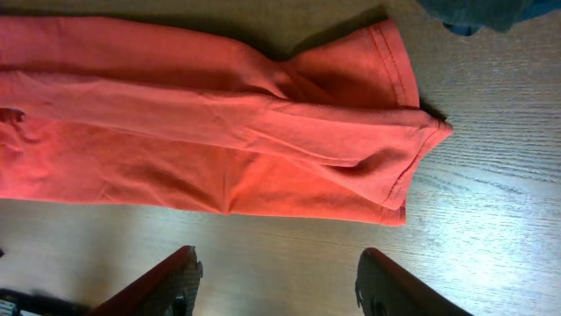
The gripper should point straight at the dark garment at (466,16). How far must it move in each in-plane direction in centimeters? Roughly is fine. right 9 centimeters / up 8 centimeters
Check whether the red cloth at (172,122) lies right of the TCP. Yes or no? no
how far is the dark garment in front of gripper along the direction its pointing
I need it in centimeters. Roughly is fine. approx. 8 centimeters
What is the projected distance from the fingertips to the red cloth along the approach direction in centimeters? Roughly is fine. approx. 16 centimeters
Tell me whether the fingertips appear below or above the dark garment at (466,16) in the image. below
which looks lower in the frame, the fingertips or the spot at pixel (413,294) the spot at pixel (413,294)
